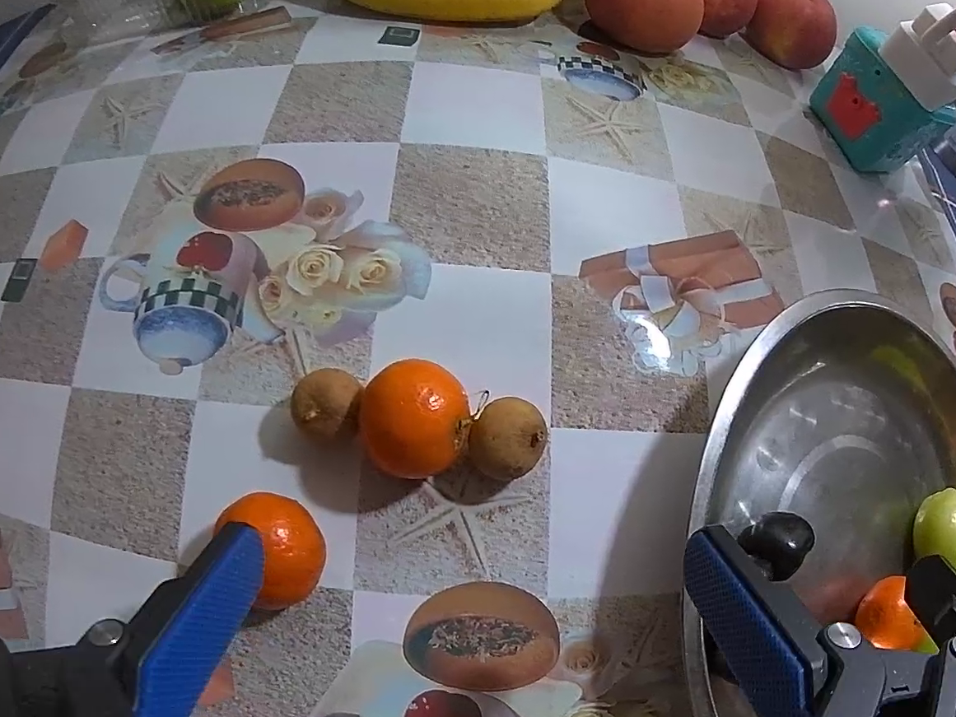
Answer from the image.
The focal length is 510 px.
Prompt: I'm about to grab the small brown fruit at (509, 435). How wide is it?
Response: 2.4 cm.

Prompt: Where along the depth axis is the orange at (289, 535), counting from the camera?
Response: 13.4 cm.

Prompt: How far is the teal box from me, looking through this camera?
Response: 21.8 cm.

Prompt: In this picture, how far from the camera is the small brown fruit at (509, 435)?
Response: 15.5 cm.

